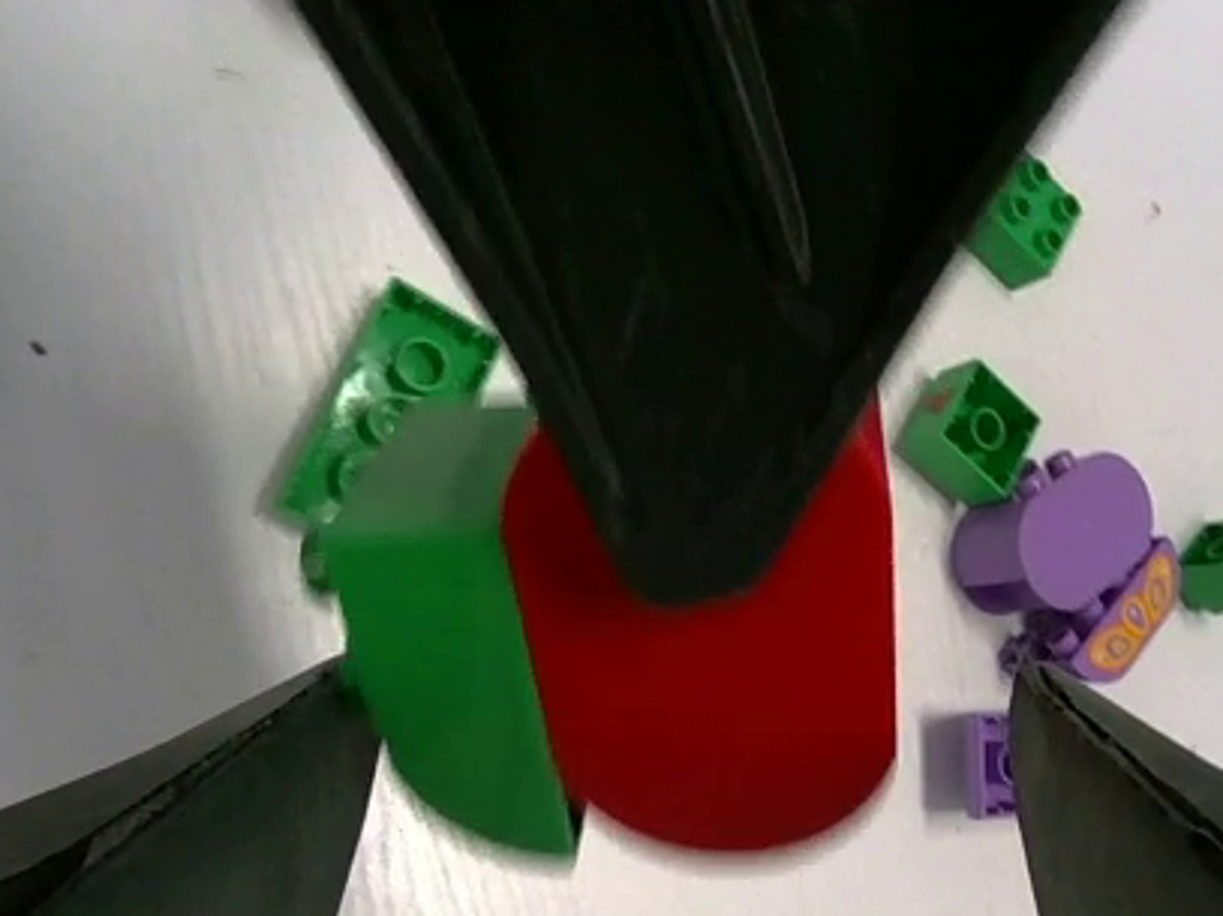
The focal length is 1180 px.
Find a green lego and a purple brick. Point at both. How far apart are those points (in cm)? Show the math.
Green lego: at (969, 427), depth ≈ 36.5 cm
Purple brick: at (990, 782), depth ≈ 35.4 cm
Offset across the image ≈ 10.8 cm
Depth offset = 36.5 - 35.4 = 1.1 cm
Distance = √(offset across the image² + depth offset²) = √(10.8² + 1.1²) = 10.9 cm
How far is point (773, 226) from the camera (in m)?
0.085
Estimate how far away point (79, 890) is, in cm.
8.4
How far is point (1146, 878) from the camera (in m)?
0.101
